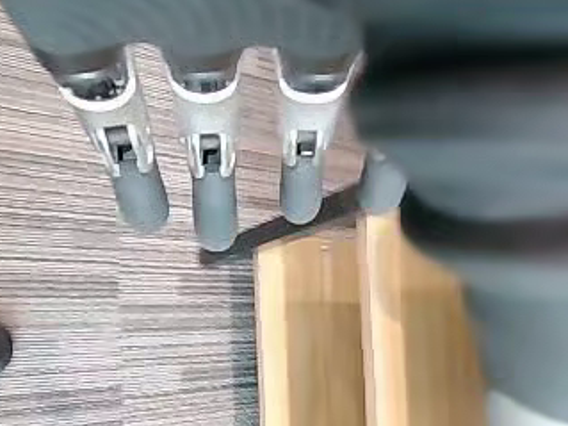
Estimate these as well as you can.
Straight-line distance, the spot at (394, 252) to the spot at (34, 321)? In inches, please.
14.4 in
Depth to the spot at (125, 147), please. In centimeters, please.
14.4 cm
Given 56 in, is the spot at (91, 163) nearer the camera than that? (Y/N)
Y
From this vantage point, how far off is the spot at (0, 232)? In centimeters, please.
52.6 cm
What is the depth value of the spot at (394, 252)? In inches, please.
17.1 in
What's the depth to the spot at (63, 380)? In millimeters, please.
526 mm
